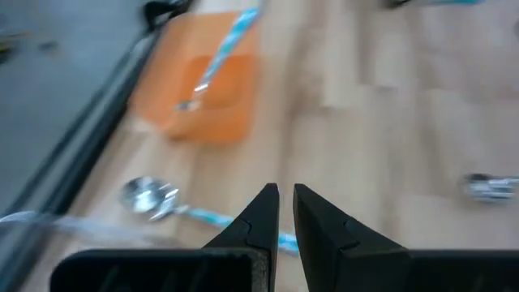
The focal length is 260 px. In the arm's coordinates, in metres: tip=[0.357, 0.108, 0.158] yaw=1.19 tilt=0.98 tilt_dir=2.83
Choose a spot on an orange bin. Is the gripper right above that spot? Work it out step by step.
Orange bin: pixel (216, 122)
Where the gripper would land: (293, 272)
Gap right in the image: about -0.074 m
Gap up in the image: about 0.146 m
Image right, in the arm's axes = (cos(yaw), sin(yaw)) = (cos(1.19), sin(1.19)) = (0.372, 0.928)
Image up, in the arm's axes = (-sin(yaw), cos(yaw)) = (-0.928, 0.372)
Move = gap right * image right + gap up * image up = -0.074 * (0.372, 0.928) + 0.146 * (-0.928, 0.372) = (-0.163, -0.014) m
Goal = tip + move = (0.357, 0.108) + (-0.163, -0.014) = (0.194, 0.094) m
Length of the move = sqrt((-0.163)^2 + (-0.014)^2) = 0.164 m
Lined up (within 0.02 m)? 0.164 >= 0.02, so no
